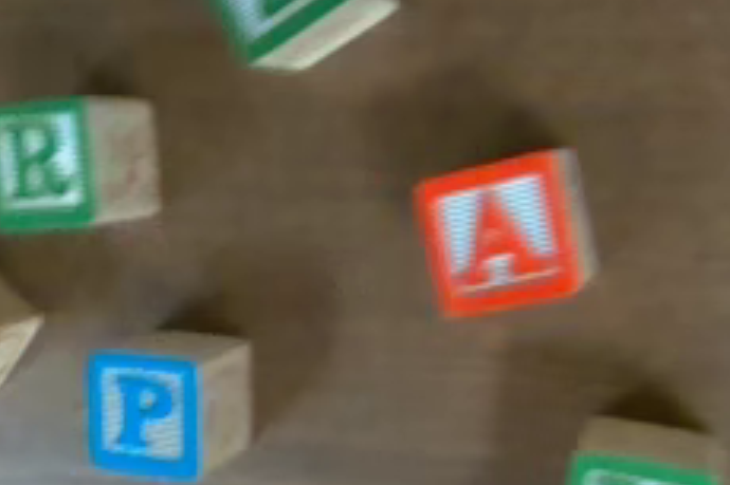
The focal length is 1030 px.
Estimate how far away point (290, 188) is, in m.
0.26
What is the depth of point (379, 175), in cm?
25.5
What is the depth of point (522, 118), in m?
0.24
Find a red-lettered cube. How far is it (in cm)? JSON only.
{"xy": [496, 210], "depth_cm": 21.6}
